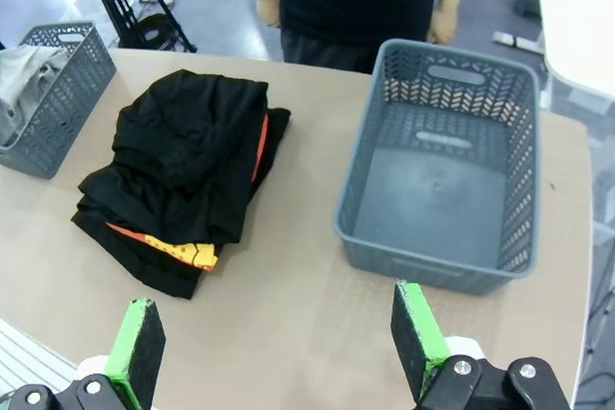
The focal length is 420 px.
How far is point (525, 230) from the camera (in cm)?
42.7
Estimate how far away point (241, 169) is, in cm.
54.5
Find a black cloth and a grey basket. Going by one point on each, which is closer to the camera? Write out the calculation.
Black cloth: pixel (177, 184), depth ≈ 49.6 cm
Grey basket: pixel (438, 210), depth ≈ 55.3 cm
Comparison: 49.6 < 55.3
Answer: black cloth
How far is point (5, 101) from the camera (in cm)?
59.6
